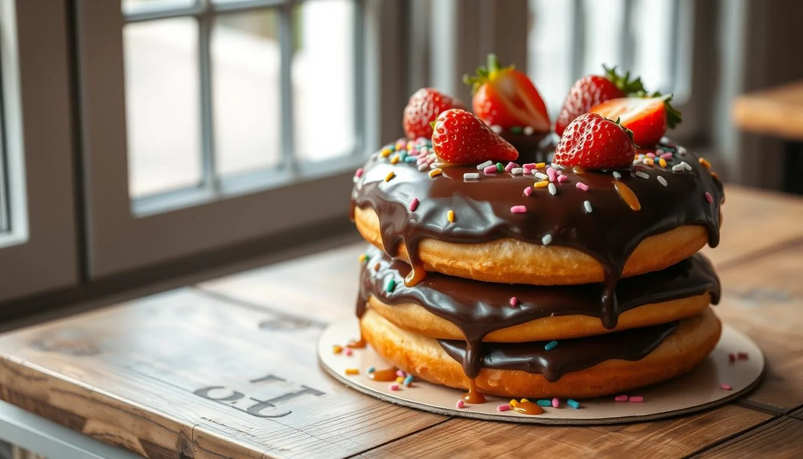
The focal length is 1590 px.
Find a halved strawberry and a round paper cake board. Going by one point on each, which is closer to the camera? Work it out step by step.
Halved strawberry: pixel (506, 97), depth: about 74.2 cm
Round paper cake board: pixel (588, 414), depth: about 65.5 cm
Compare the depths: 65.5 < 74.2
Closer to the camera: round paper cake board
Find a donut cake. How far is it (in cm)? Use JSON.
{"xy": [537, 245], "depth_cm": 64.1}
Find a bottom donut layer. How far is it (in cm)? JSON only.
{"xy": [536, 385], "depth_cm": 66.2}
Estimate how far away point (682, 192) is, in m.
0.667
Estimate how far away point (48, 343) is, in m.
0.754
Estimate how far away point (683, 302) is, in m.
0.680
